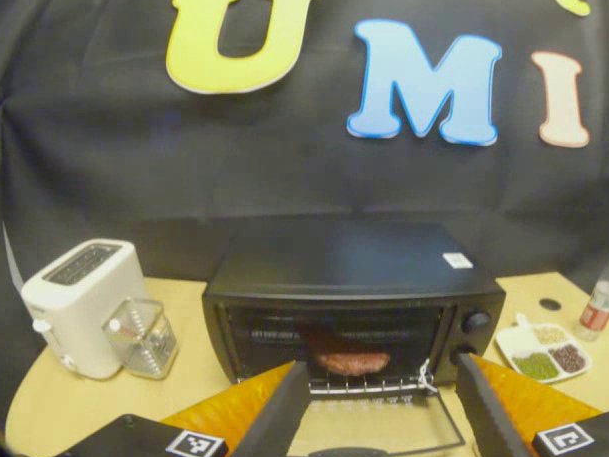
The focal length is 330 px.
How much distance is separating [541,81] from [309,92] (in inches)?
23.22

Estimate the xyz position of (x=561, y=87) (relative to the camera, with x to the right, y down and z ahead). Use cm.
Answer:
(65.0, -43.2, 55.7)

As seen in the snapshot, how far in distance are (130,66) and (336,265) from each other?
650 millimetres

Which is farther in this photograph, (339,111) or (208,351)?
(339,111)

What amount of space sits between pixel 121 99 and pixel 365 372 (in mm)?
743

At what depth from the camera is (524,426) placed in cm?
6.4

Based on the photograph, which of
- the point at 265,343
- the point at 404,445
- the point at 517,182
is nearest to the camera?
the point at 404,445

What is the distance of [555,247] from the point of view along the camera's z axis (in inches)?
27.32

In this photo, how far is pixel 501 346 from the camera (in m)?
0.430

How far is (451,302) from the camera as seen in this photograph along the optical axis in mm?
323

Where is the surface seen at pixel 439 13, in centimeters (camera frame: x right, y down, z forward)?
(27.4, -56.4, 52.5)

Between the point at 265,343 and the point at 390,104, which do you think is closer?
the point at 265,343

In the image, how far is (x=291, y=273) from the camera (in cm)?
37.9

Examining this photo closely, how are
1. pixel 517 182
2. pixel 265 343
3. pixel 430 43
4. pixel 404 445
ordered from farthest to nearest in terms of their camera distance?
pixel 517 182
pixel 430 43
pixel 265 343
pixel 404 445

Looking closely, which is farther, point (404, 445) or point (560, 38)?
point (560, 38)

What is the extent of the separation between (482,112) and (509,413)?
2.375 ft

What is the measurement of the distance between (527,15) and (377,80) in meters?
0.513

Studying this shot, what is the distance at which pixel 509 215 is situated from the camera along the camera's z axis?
67.0 centimetres

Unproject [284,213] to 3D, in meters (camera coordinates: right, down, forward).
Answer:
(-0.043, -0.035, 0.671)

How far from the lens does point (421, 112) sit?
0.606 meters

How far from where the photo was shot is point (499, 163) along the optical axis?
2.066 ft

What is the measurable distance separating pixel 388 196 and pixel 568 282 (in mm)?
563

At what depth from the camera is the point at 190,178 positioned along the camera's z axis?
637mm
